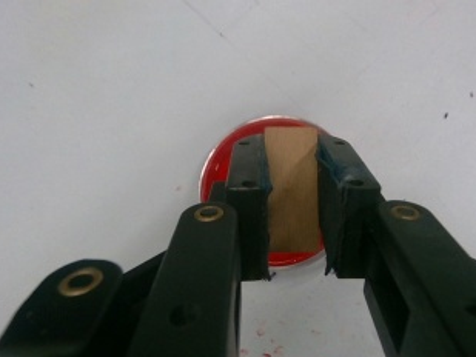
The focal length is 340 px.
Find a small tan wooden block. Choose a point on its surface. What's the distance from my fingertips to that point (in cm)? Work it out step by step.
Where the fingertips would meet: pixel (286, 170), depth: about 10.8 cm
Small tan wooden block: pixel (290, 142), depth: about 10.6 cm
Forward = object depth - fingertip depth = 10.6 - 10.8 = -0.2 cm
Right of the fingertips: about 0.1 cm
Down from the fingertips: about -0.9 cm
Total distance = sqrt(forward^2 + right^2 + down^2) = sqrt((-0.2)^2 + 0.1^2 + (-0.9)^2) = 0.9 cm
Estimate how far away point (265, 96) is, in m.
0.19
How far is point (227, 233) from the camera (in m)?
0.07
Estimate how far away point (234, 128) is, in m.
0.19
